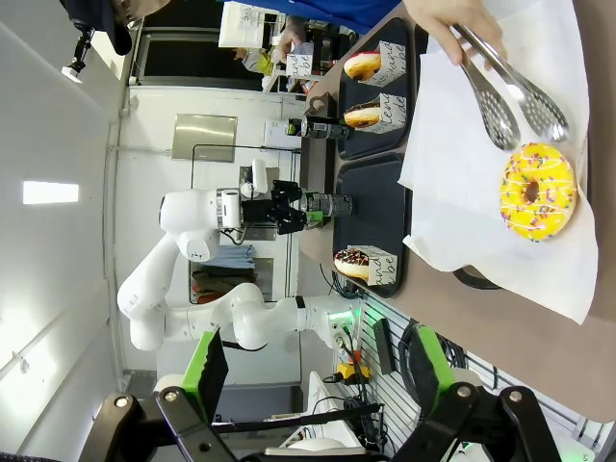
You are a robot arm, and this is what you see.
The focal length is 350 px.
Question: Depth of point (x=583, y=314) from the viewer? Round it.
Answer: 23 centimetres.

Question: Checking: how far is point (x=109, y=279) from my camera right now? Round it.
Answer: 397 centimetres.

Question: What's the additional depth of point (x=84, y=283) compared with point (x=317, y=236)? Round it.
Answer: 213 centimetres.

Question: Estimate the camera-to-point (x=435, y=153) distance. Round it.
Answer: 44 centimetres.

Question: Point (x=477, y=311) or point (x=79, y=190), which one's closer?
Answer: Point (x=477, y=311).

